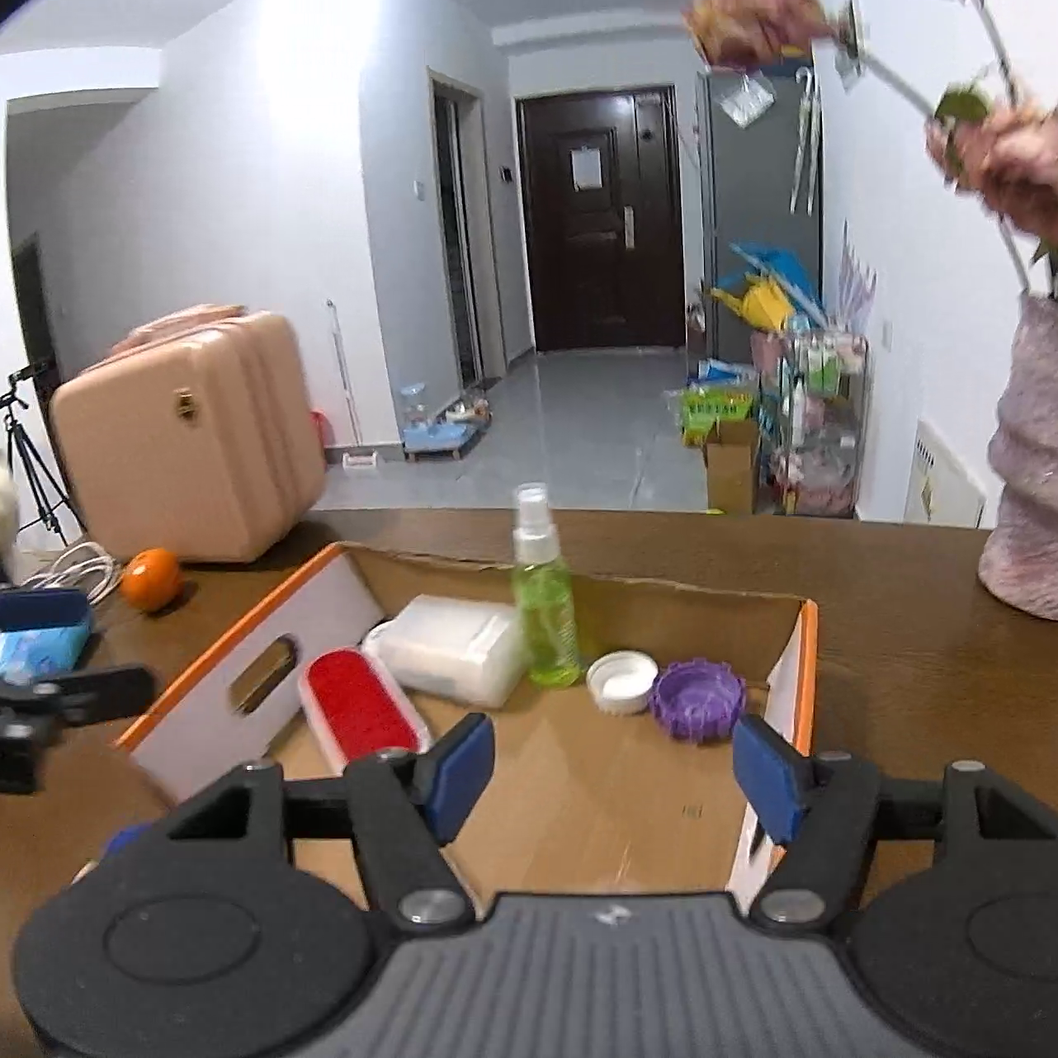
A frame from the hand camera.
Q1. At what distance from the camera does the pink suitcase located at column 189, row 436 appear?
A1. 44.5 centimeters

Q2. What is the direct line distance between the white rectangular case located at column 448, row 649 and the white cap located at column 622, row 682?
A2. 10.5 centimeters

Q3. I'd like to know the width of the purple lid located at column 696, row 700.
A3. 5.4 centimeters

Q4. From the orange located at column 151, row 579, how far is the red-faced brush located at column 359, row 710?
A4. 33.2 centimeters

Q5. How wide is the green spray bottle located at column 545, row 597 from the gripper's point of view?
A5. 3.3 centimeters

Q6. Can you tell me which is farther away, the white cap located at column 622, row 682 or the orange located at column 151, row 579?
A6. The orange

